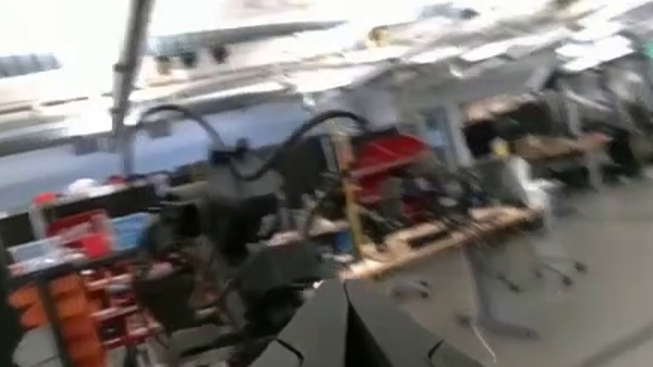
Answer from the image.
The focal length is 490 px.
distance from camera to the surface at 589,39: 4.9m
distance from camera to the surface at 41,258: 2.4m
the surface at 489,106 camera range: 4.9m
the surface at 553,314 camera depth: 3.2m
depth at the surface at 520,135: 4.9m
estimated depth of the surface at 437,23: 4.9m
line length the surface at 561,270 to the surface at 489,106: 1.8m
